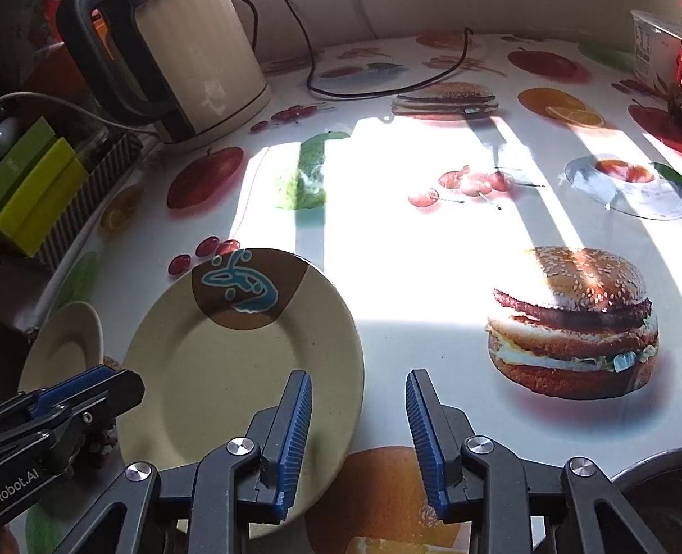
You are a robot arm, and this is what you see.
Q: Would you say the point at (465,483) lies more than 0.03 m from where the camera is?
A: yes
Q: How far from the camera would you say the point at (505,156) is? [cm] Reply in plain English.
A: Measured from the camera, the point at (505,156) is 20.8 cm away.
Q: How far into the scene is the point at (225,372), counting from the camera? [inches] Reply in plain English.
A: From the viewpoint of this photo, the point at (225,372) is 6.5 in away.
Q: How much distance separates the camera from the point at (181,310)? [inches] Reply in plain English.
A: Measured from the camera, the point at (181,310) is 7.3 in away.
